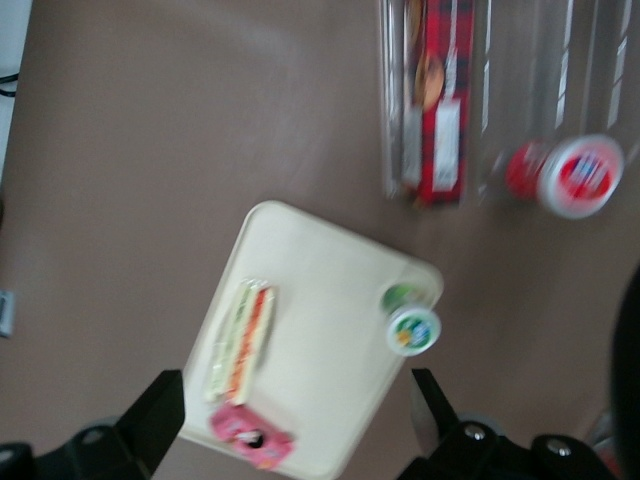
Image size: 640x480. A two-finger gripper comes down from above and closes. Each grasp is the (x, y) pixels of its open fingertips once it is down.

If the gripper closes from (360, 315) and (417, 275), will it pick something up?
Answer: No

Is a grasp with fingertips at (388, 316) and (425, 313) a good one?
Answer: No

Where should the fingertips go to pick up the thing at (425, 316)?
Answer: [[376, 332], [439, 307]]

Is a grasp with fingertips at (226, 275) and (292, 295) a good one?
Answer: No

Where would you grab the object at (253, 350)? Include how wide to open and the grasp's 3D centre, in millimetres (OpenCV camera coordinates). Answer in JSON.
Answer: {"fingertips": [[198, 367], [265, 386]], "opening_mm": 89, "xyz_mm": [-119, 176, 495]}

